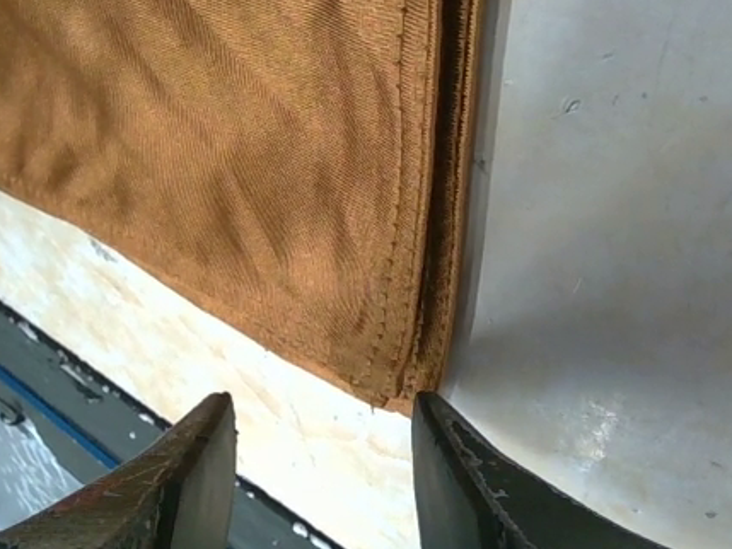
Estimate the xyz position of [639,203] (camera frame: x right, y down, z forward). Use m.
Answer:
(0.037, -0.010, 0.101)

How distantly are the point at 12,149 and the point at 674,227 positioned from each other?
17.8cm

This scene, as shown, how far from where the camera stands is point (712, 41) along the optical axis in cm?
8.4

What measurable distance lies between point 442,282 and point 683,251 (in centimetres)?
4.2

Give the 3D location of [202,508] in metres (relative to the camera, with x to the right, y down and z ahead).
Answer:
(-0.022, 0.032, 0.098)

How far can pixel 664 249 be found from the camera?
10.3 centimetres

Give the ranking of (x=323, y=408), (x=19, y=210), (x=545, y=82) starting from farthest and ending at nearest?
1. (x=19, y=210)
2. (x=323, y=408)
3. (x=545, y=82)

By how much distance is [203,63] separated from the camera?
0.14m

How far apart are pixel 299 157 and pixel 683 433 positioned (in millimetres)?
80

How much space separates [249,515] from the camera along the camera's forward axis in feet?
0.87

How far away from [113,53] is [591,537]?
0.13 m

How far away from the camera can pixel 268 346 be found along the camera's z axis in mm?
176

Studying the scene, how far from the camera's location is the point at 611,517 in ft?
0.47

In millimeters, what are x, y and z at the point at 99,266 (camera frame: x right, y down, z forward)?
(-83, -2, 226)

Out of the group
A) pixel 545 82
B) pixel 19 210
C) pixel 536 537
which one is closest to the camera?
pixel 536 537

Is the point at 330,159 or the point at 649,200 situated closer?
the point at 649,200

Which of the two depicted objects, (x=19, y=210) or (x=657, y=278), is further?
(x=19, y=210)

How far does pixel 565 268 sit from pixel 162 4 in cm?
8.8

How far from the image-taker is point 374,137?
122 mm

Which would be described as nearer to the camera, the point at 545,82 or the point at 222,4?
the point at 545,82

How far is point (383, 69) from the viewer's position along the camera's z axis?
0.11m

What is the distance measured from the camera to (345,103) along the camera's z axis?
12.2 centimetres

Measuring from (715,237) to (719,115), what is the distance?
17mm
